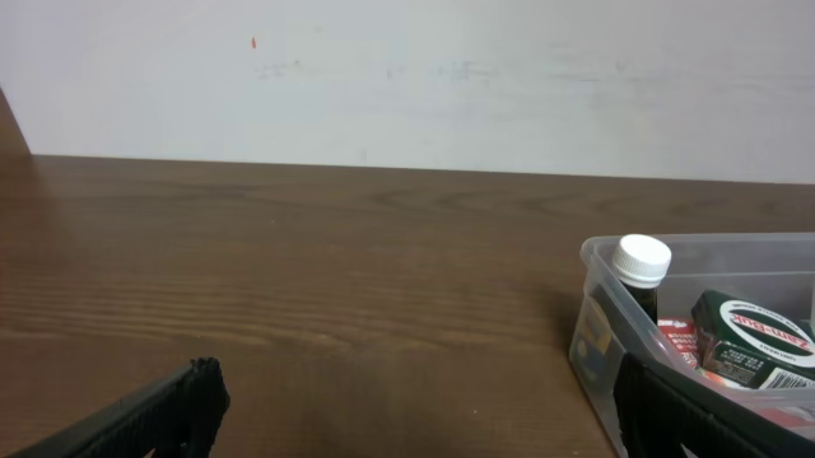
How far forward must the end effector still travel before its fingertips come level with the container at (754, 266) in millimeters? Number only. 196
What's the distance from the claw tips to the white round cap at (641, 261) in millimeters? Number only. 198
How far does the TCP still need to travel forward to reach the level of the dark green Zam-Buk box at (757, 349) in millimeters? Number only. 120
How far left or right of the fingertips is the dark green Zam-Buk box at (757, 349) in millimeters? right 209
Quick one: lateral offset from the jaws to the container at (754, 266) in millimeters? right 259
